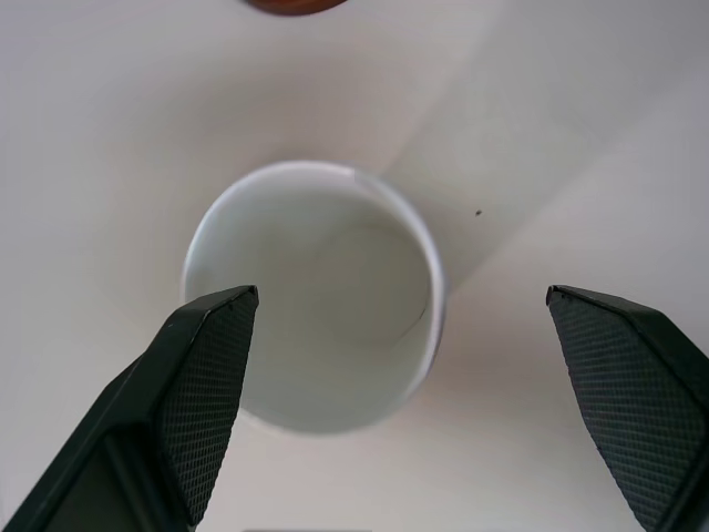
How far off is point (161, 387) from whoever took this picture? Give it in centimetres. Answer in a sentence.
The range from the camera to point (161, 387) is 6.1 centimetres.
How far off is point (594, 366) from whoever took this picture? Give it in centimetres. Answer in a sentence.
The range from the camera to point (594, 366) is 8.5 centimetres.
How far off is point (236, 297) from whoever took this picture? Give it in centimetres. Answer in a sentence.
The range from the camera to point (236, 297) is 9.1 centimetres.
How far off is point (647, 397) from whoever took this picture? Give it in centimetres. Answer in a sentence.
The range from the camera to point (647, 397) is 6.9 centimetres.
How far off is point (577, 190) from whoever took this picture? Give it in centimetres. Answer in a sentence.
The range from the camera to point (577, 190) is 18.3 centimetres.
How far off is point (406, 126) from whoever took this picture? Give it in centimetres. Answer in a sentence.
The range from the camera to point (406, 126) is 19.7 centimetres.
